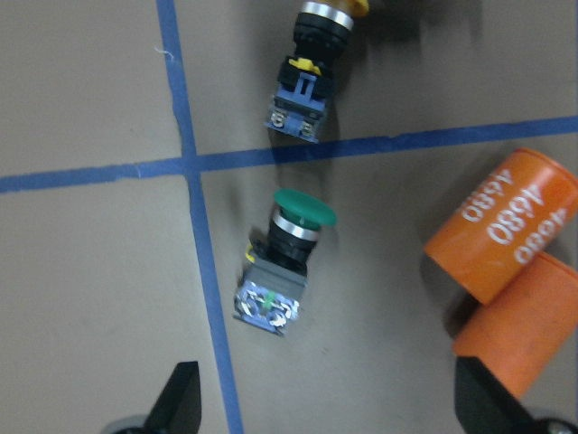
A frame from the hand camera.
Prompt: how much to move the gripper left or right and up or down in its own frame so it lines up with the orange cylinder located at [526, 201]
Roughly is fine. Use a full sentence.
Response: To line the gripper up with the orange cylinder located at [526, 201] in its own frame, it should move 11 cm right and 6 cm up.

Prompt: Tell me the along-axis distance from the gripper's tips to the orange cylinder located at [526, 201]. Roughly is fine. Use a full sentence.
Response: The approach depth from the fingertips to the orange cylinder located at [526, 201] is about 7 cm.

